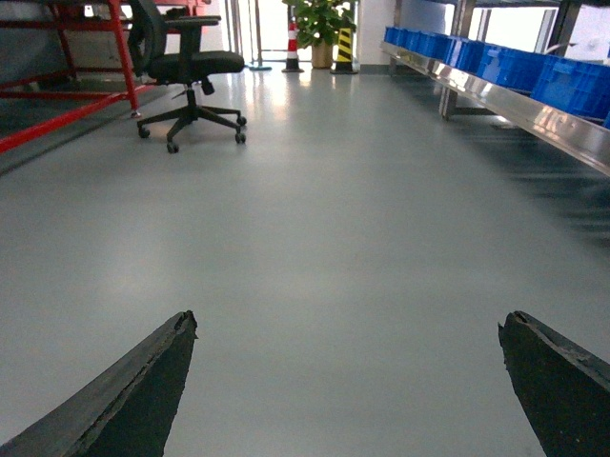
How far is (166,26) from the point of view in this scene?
1.806 m

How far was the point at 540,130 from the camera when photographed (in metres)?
1.304

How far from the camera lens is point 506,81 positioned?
1.597 metres

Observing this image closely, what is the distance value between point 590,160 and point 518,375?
126.8cm

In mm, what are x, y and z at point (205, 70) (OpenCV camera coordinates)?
(-550, -852, 1948)

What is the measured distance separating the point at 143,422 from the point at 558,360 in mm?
86

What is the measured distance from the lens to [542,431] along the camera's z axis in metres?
0.085

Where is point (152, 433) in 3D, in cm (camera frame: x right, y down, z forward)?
(-3.4, 4.2, 8.1)

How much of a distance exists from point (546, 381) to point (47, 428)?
0.097 m

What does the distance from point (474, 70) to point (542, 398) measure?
2200 mm

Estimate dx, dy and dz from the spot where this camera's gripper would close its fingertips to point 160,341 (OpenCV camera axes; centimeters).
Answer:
(-4.3, 0.1, -1.6)

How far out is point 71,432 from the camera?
0.206ft

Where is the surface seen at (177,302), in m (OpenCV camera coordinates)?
(-0.349, 0.171, 0.984)

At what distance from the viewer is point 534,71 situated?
1545 mm

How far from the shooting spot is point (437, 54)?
2444 millimetres

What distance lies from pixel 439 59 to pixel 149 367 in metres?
2.749

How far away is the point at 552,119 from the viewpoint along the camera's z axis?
4.103ft

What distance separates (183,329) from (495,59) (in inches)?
77.25

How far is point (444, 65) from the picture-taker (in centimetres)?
219.6
